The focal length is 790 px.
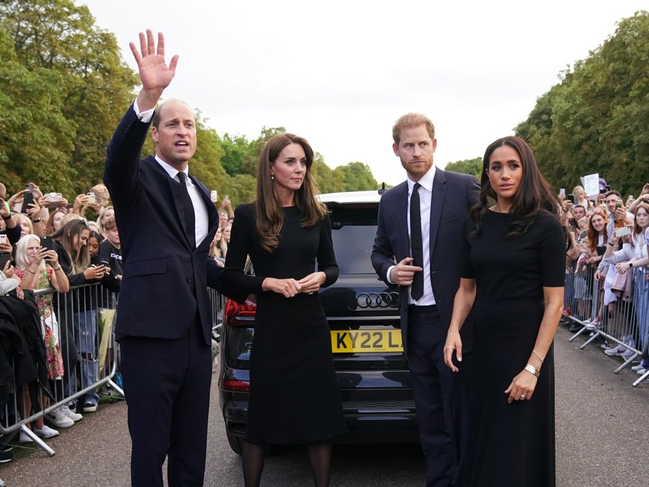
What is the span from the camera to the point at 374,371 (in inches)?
196

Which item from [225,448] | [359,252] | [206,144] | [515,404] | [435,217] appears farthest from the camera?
[206,144]

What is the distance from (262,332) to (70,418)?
3.75 metres

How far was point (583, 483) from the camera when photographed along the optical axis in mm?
5214

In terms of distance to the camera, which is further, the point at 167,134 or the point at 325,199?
the point at 325,199

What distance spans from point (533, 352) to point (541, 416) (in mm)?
316

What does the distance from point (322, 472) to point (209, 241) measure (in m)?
1.43

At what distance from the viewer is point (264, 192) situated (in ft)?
14.2

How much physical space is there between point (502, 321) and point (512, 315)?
6cm

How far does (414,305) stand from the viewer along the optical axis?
14.5 ft

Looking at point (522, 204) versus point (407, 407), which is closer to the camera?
point (522, 204)

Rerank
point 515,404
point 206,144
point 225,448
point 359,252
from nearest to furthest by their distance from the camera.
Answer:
point 515,404 → point 359,252 → point 225,448 → point 206,144

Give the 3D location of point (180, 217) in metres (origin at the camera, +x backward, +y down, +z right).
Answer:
(-3.85, -0.13, -0.70)

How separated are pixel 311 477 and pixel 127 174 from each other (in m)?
2.80

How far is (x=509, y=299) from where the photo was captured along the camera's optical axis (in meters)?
3.73

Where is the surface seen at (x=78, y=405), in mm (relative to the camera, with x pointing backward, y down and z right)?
(-7855, 1600, -2428)

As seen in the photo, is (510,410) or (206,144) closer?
(510,410)

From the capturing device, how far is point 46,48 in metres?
41.1

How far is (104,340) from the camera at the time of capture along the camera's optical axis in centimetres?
822

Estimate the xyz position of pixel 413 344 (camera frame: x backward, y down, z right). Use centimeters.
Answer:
(-444, 57, 50)

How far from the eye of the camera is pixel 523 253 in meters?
3.67

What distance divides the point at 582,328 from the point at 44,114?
27001 mm

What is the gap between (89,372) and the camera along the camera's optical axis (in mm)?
7931
